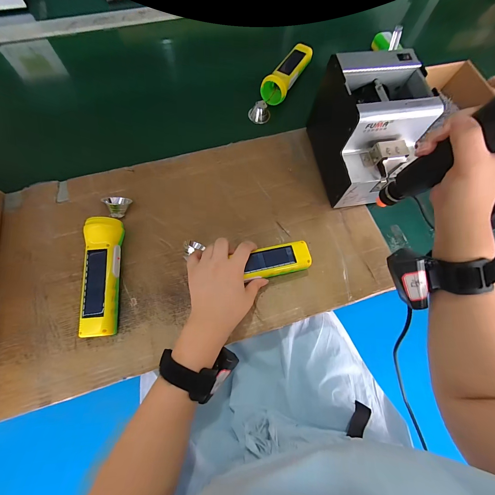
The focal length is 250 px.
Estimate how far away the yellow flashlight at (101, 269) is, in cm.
36.1
